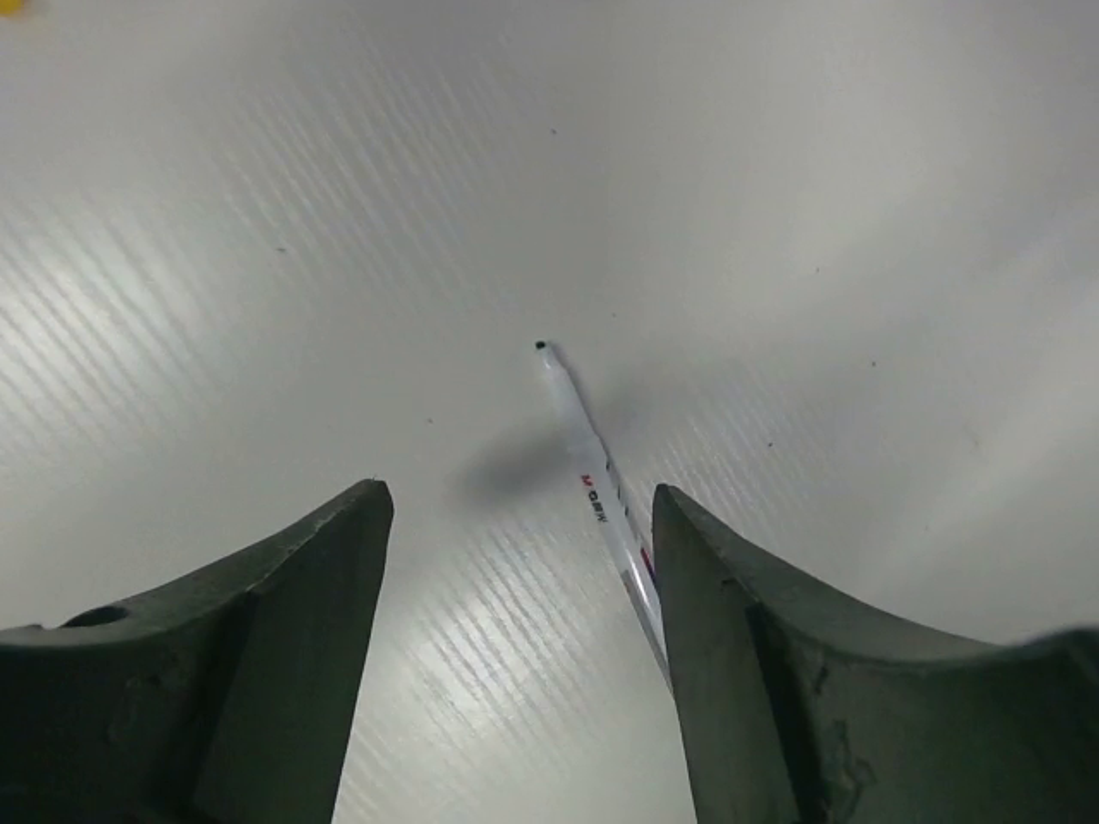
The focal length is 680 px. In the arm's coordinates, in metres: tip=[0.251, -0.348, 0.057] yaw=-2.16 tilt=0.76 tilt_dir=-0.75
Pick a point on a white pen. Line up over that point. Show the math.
White pen: pixel (589, 455)
Going straight down, the gripper lands at: (531, 464)
Offset right in the picture ≈ 0.016 m
Offset up in the picture ≈ 0.003 m
Picture right, in the arm's axes = (cos(yaw), sin(yaw)) = (cos(-2.16), sin(-2.16)) = (-0.556, -0.831)
Picture up, in the arm's axes = (-sin(yaw), cos(yaw)) = (0.831, -0.556)
Move = offset right × picture right + offset up × picture up = 0.016 × (-0.556, -0.831) + 0.003 × (0.831, -0.556) = (-0.006, -0.015) m
Target = tip + move = (0.251, -0.348) + (-0.006, -0.015) = (0.245, -0.363) m
Distance to move = √((-0.006)² + (-0.015)²) = 0.016 m
Lined up to begin with (within 0.02 m)? 0.016 < 0.02, so yes
